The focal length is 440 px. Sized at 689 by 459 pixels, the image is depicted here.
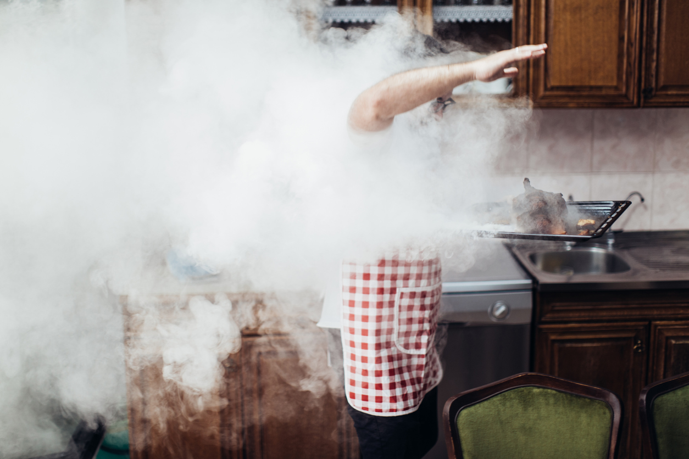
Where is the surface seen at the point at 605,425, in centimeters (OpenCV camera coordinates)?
(61, 46, 103)

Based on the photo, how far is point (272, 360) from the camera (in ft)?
5.78

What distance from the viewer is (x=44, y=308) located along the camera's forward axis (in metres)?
1.40

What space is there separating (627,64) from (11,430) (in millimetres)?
2781

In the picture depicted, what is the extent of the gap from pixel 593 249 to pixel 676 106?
0.76m

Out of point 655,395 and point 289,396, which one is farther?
point 289,396

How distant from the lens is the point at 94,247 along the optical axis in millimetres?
1594

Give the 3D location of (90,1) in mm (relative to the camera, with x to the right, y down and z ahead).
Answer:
(-871, -780, 1509)

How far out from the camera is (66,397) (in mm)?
1595

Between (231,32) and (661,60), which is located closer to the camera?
(231,32)

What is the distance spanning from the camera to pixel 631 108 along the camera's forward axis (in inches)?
86.4

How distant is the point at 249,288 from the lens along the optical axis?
1.73 meters

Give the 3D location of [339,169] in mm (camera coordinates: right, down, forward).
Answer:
(-14, -165, 1221)

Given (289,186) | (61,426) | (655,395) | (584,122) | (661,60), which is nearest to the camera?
(655,395)

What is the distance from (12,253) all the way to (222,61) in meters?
0.86

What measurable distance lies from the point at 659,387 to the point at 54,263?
69.0 inches

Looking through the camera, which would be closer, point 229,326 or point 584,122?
point 229,326

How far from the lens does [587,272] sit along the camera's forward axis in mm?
2215

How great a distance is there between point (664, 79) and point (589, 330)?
1.22 m

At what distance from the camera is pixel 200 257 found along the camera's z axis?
66.0 inches

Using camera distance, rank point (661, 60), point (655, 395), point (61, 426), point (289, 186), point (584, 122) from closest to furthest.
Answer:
point (655, 395)
point (289, 186)
point (61, 426)
point (661, 60)
point (584, 122)

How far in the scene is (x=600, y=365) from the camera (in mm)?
1791

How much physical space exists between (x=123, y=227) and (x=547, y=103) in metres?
1.90
